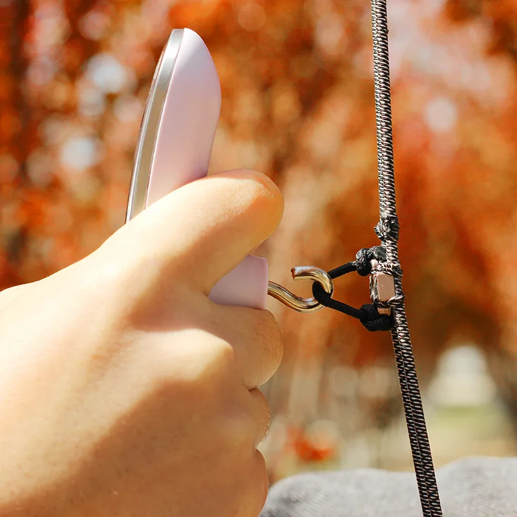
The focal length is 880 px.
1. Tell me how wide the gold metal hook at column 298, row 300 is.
17 mm
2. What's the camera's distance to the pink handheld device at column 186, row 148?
286 mm
